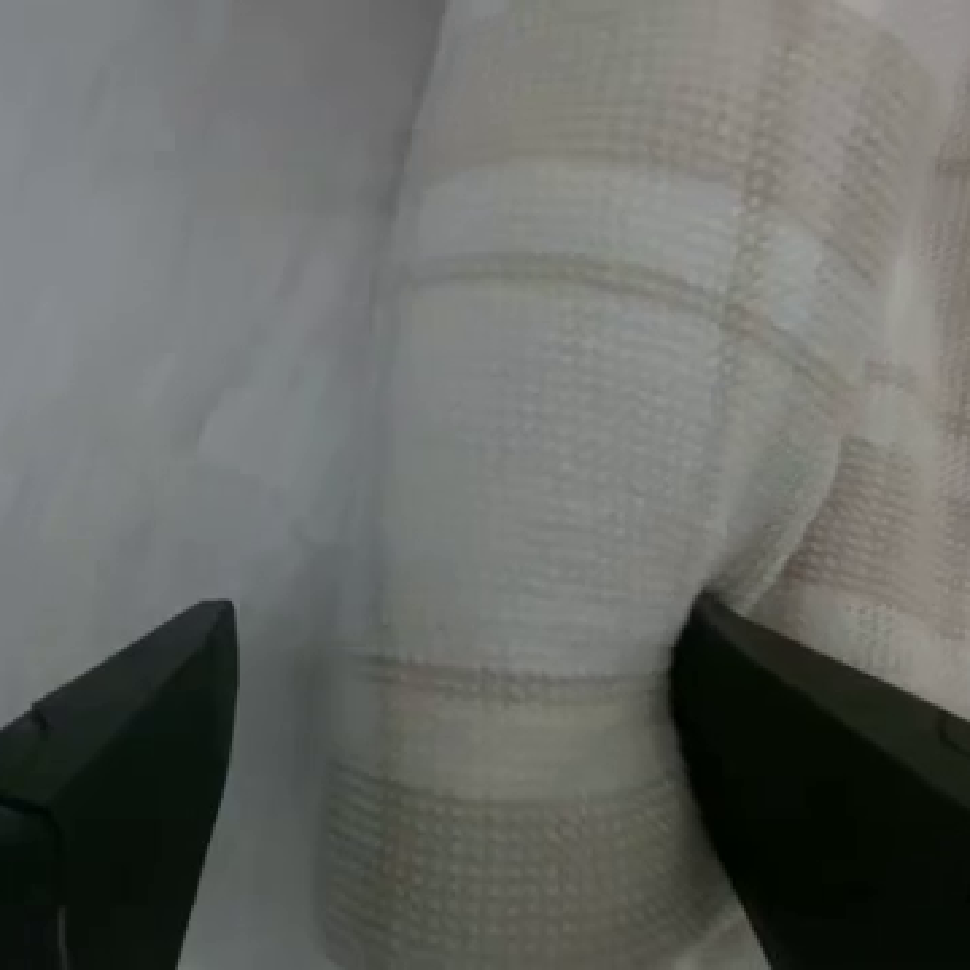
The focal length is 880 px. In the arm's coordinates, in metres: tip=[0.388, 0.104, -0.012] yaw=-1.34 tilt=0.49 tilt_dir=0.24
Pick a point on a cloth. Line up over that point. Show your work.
Cloth: at (809, 278)
Spot straight below the gripper: (460, 639)
Gap right in the image: about 0.040 m
Gap up in the image: about 0.042 m
Image right, in the arm's axes = (cos(yaw), sin(yaw)) = (cos(-1.34), sin(-1.34)) = (0.229, -0.973)
Image up, in the arm's axes = (-sin(yaw), cos(yaw)) = (0.973, 0.229)
Move = gap right * image right + gap up * image up = 0.040 * (0.229, -0.973) + 0.042 * (0.973, 0.229) = (0.050, -0.029) m
New position = tip + move = (0.388, 0.104) + (0.050, -0.029) = (0.438, 0.075) m
Length of the move = sqrt(0.050^2 + (-0.029)^2) = 0.058 m
Lined up already (within 0.02 m)? 0.058 >= 0.02, so no
